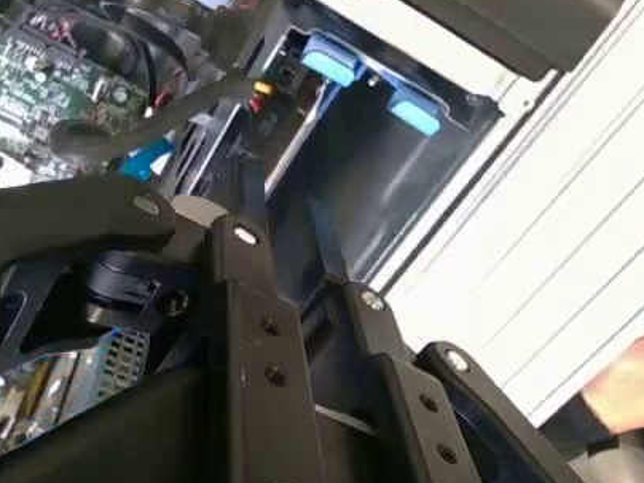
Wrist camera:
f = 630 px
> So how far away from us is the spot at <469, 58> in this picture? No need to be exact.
About 18 cm.
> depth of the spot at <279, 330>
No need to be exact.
About 9 cm.
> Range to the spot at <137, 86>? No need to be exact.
About 32 cm.
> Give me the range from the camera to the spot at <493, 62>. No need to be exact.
About 18 cm.
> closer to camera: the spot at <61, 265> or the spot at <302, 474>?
The spot at <302, 474>.
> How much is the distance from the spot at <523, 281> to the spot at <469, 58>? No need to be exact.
About 29 cm.
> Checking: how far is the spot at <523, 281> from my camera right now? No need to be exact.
About 44 cm.
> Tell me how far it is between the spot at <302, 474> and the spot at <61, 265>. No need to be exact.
About 5 cm.
